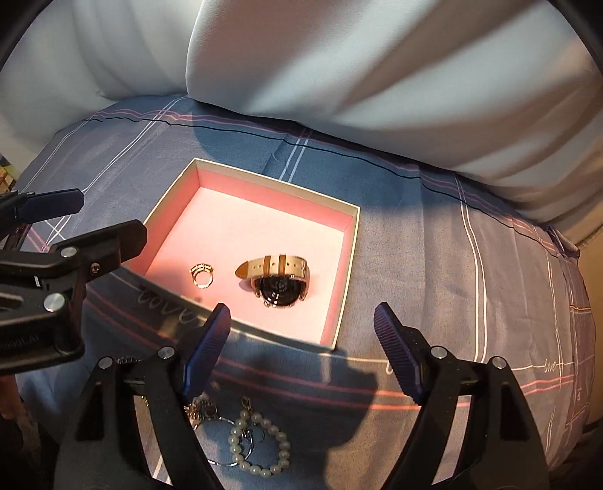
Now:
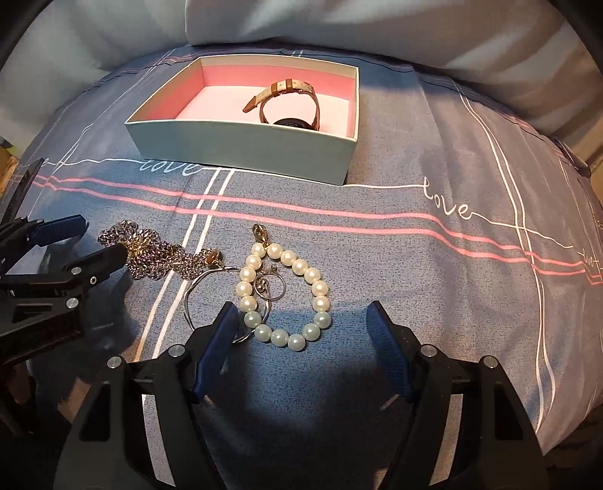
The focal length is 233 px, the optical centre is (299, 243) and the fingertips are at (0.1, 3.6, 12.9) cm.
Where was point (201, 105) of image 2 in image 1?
[196, 216]
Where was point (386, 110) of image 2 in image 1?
[379, 251]
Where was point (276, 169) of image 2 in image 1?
[263, 337]
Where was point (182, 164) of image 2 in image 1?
[177, 308]
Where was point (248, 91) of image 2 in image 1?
[244, 204]
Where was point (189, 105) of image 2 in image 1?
[185, 211]
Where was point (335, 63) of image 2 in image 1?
[337, 198]
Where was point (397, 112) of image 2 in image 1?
[390, 252]
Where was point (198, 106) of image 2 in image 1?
[194, 216]
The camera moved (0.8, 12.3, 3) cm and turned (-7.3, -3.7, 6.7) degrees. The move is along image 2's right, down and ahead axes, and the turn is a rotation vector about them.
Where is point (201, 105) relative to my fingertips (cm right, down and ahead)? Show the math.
Match in image 1: (196, 216)
Lens distortion: too large to triangulate
Depth by eye ~ 22.7 cm
Right of the camera ~ -12.0 cm
Down from the camera ~ -16.8 cm
Offset = (right, down, depth) - fingertips = (-12.0, -16.8, 22.7) - (0.1, 3.6, 12.9) = (-12.1, -20.4, 9.8) cm
Is that point where the fingertips would close? no
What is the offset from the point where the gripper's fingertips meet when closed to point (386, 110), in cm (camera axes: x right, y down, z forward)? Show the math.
Match in image 1: (379, 251)
Lens distortion: too large to triangulate
Depth by eye ~ 23.3 cm
Right of the camera ~ 10.5 cm
Down from the camera ~ -16.1 cm
Offset = (right, down, depth) - fingertips = (10.5, -16.1, 23.3) - (0.1, 3.6, 12.9) = (10.4, -19.7, 10.4) cm
Is that point where the fingertips would close? no
